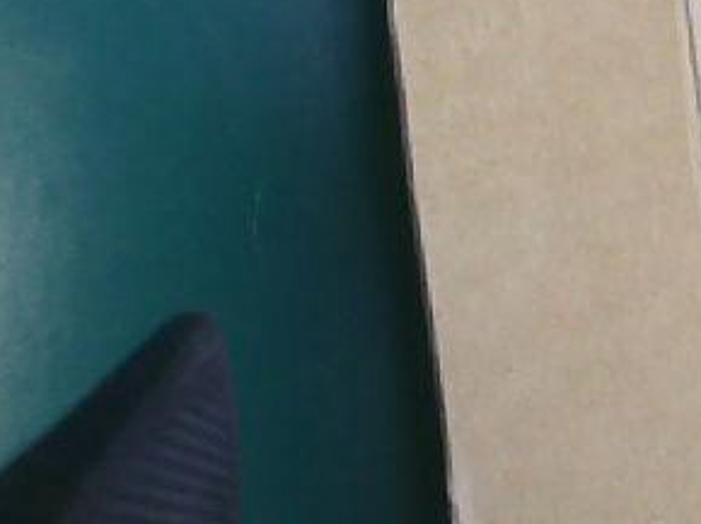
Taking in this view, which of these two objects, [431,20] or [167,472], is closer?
[167,472]

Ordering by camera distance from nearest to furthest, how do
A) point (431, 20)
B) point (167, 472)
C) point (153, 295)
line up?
point (167, 472)
point (431, 20)
point (153, 295)

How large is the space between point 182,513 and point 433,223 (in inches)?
4.13

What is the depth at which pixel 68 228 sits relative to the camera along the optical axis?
0.277 m

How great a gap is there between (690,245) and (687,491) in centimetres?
5.4

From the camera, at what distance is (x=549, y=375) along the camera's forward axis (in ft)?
0.747

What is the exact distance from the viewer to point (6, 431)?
28.4 cm

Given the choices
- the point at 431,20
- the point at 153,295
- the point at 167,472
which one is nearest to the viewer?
the point at 167,472

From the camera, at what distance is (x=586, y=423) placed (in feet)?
0.776

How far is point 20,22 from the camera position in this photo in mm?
270

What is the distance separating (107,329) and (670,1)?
0.148m

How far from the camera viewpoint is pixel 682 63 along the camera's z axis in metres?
0.269

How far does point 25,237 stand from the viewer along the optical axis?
277 millimetres

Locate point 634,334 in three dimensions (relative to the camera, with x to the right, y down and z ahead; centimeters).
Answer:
(5.9, 1.5, 25.1)

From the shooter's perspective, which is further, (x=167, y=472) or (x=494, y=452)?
(x=494, y=452)

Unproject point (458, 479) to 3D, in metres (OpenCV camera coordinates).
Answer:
(0.018, 0.036, 0.209)

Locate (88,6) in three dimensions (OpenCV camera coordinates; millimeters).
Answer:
(-58, -57, 269)

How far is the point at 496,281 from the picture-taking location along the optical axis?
8.50 inches

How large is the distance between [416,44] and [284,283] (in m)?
0.092

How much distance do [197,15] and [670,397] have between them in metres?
0.135

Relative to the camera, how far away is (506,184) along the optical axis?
218 mm

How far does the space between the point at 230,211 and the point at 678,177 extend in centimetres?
10.2
